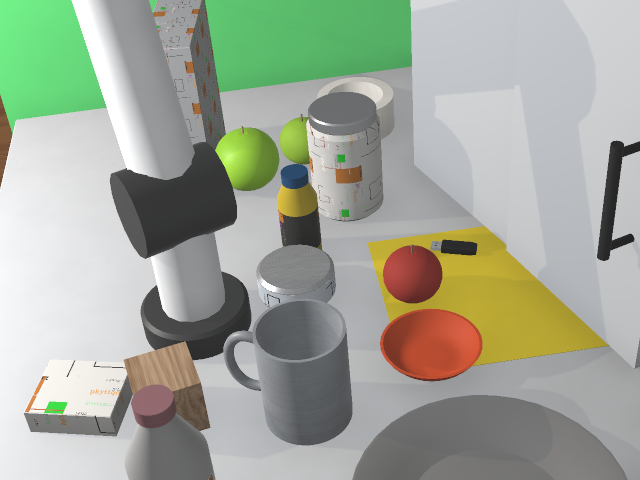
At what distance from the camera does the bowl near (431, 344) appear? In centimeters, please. 98.2cm.
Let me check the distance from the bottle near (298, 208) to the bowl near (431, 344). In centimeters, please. 21.2cm.
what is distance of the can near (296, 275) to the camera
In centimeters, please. 103.8cm.
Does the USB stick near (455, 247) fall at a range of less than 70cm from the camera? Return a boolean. False
